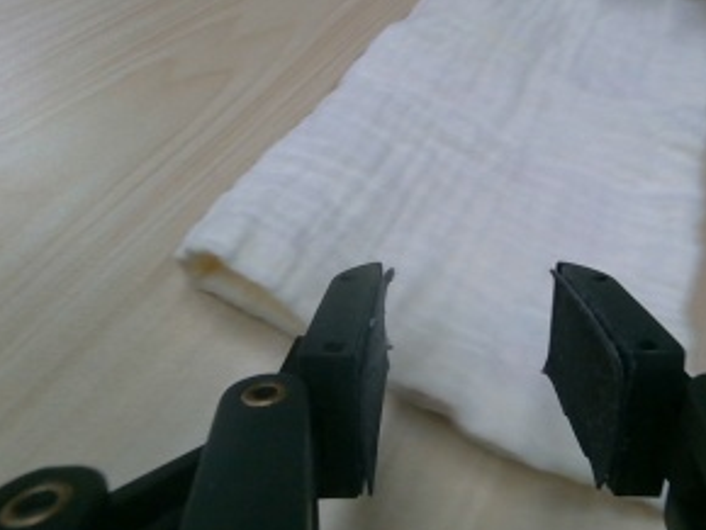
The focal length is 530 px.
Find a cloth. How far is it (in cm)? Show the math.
Pixel: (495, 156)
Endpoints: (343, 79), (694, 273)
Size in pixels = sqrt((694 - 343)**2 + (273 - 79)**2) = 401 px
True size ~ 15.2 cm
Distance = focal length * true size / size in pixels = 530 * 15.2 / 401 = 20.1 cm
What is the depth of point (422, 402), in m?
0.14
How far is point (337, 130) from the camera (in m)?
0.20
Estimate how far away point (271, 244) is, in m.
0.16
